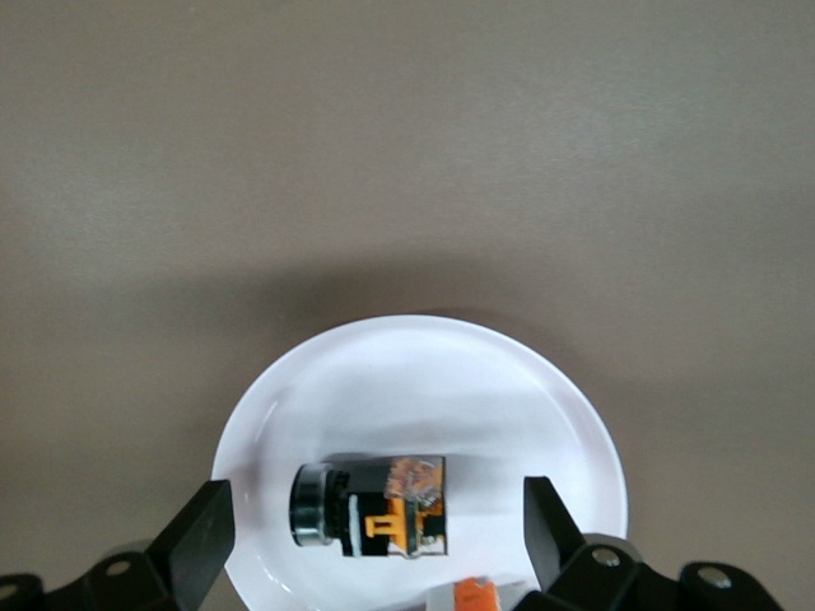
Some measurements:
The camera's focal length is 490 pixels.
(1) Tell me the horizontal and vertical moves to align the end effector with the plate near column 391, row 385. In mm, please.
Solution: Right 3 mm, up 18 mm
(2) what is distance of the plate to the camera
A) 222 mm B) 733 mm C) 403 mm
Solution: A
